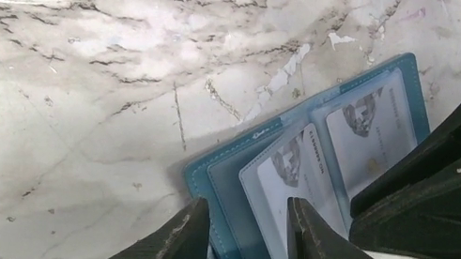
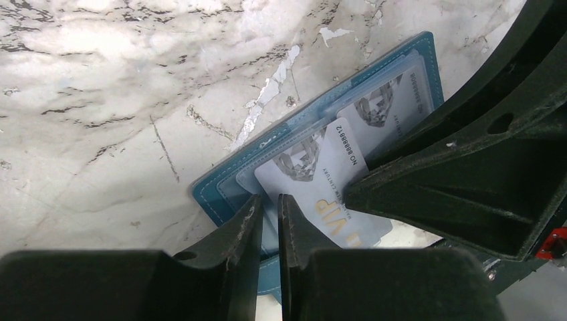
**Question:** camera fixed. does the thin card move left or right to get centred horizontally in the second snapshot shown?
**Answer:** left

